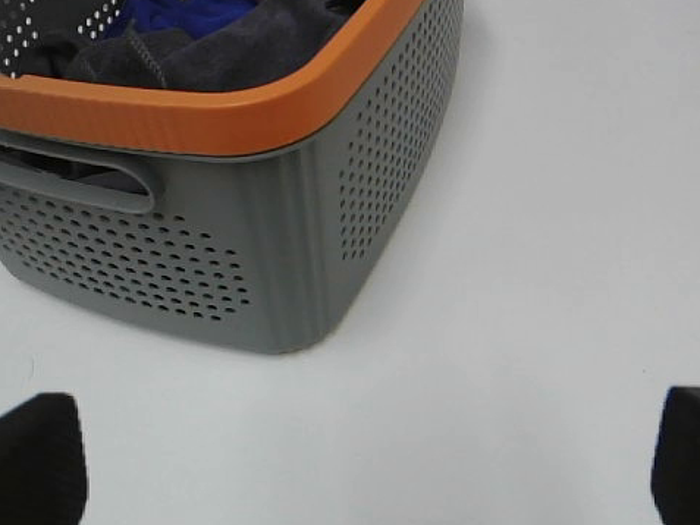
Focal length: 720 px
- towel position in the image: column 263, row 34
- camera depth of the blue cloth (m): 0.553
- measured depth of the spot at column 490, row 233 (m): 0.483
